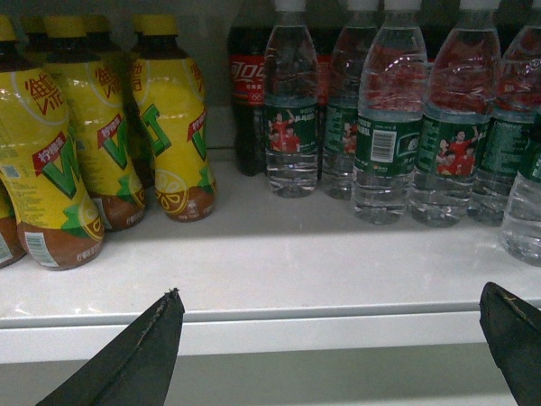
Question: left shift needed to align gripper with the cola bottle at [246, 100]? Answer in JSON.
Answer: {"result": true}

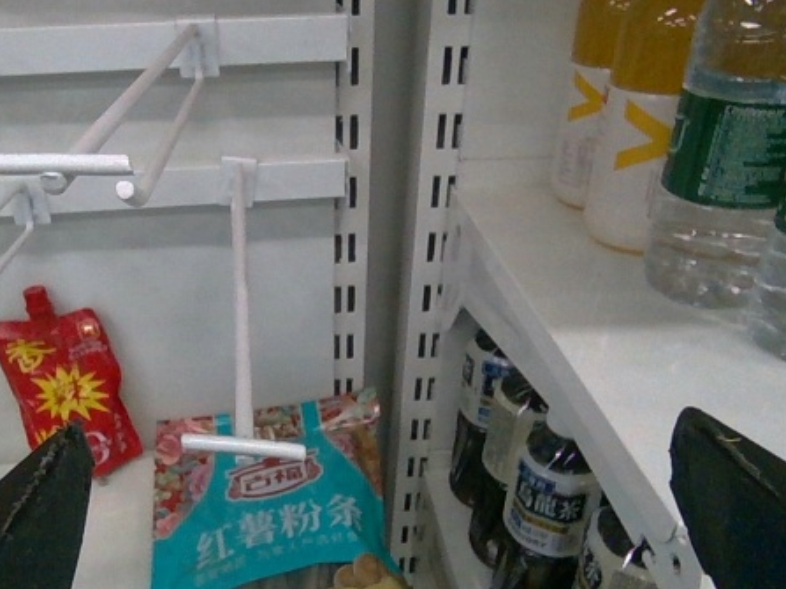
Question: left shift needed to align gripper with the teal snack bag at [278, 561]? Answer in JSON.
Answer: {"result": true}

